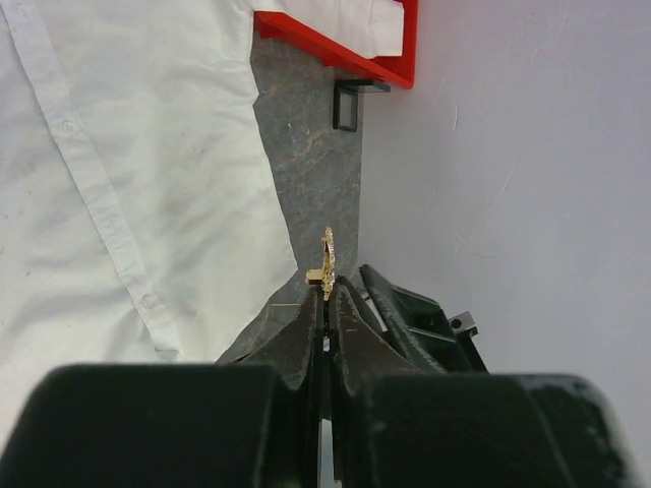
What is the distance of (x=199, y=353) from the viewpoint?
477mm

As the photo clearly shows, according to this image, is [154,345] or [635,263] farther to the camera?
[635,263]

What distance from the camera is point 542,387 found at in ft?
0.107

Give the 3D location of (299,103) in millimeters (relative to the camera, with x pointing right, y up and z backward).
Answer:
(-48, 214, -597)

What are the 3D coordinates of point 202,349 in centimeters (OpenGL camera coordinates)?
(-15.6, -12.6, -48.2)

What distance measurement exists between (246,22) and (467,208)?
50.6 cm

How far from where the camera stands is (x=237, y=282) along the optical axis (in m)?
0.525

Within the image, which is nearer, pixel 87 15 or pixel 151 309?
pixel 87 15

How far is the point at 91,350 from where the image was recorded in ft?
1.202

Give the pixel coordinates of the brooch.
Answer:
(327,263)

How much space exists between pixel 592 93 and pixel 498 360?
0.493 metres

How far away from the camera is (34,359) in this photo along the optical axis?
12.87 inches

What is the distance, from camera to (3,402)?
313 millimetres

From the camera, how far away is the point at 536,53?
656mm

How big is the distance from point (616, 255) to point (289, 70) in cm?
59.2

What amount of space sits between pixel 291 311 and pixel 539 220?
45.6 cm

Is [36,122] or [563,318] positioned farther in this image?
[563,318]

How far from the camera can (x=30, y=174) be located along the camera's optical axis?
31.0 centimetres
